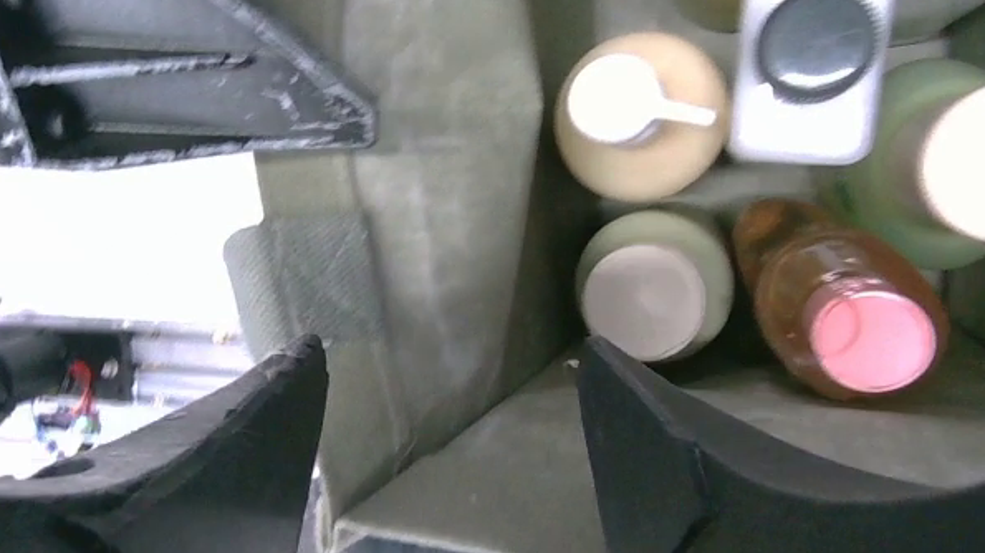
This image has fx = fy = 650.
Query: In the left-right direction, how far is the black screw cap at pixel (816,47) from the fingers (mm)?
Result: 114mm to the right, more or less.
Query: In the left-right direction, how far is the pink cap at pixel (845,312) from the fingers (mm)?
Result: 117mm to the right, more or less.
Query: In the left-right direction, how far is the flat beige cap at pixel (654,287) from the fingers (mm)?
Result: 77mm to the right, more or less.
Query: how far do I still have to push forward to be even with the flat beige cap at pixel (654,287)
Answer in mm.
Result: I'd say 71mm.
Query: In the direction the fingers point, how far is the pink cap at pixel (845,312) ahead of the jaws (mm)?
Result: 30mm ahead.
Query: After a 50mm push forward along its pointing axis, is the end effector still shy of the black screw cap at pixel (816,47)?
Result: Yes.
